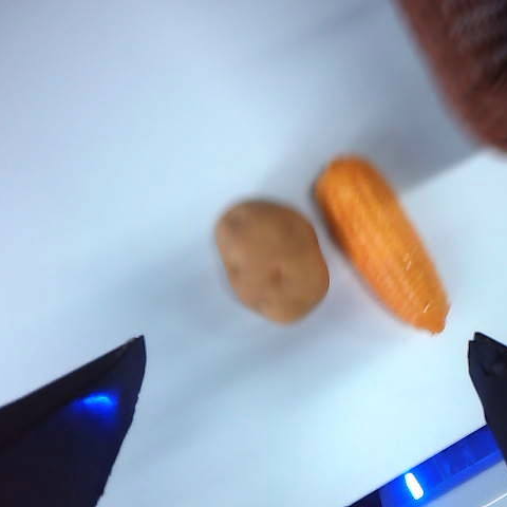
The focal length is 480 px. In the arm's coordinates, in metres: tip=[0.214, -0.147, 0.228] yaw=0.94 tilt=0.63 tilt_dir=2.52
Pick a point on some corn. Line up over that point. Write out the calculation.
Corn: at (370, 226)
Where the gripper would land: (311, 372)
Error right in the picture ≈ 0.037 m
Error up in the picture ≈ 0.088 m
Picture right, in the arm's axes = (cos(yaw), sin(yaw)) = (cos(0.94), sin(0.94)) = (0.590, 0.808)
Picture up, in the arm's axes = (-sin(yaw), cos(yaw)) = (-0.808, 0.590)
Move = error right · picture right + error up · picture up = 0.037 · (0.590, 0.808) + 0.088 · (-0.808, 0.590) = (-0.049, 0.082) m
Target = tip + move = (0.214, -0.147) + (-0.049, 0.082) = (0.165, -0.065) m
Length of the move = √((-0.049)² + 0.082²) = 0.096 m
Already lined up (within 0.02 m)? 0.096 ≥ 0.02, so no
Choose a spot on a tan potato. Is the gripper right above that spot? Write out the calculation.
Tan potato: at (269, 247)
Where the gripper would land: (311, 372)
Error right in the picture ≈ -0.025 m
Error up in the picture ≈ 0.071 m
Picture right, in the arm's axes = (cos(yaw), sin(yaw)) = (cos(0.94), sin(0.94)) = (0.590, 0.808)
Picture up, in the arm's axes = (-sin(yaw), cos(yaw)) = (-0.808, 0.590)
Move = error right · picture right + error up · picture up = -0.025 · (0.590, 0.808) + 0.071 · (-0.808, 0.590) = (-0.072, 0.022) m
Target = tip + move = (0.214, -0.147) + (-0.072, 0.022) = (0.142, -0.125) m
Length of the move = √((-0.072)² + 0.022²) = 0.075 m
Lined up (within 0.02 m)? 0.075 ≥ 0.02, so no
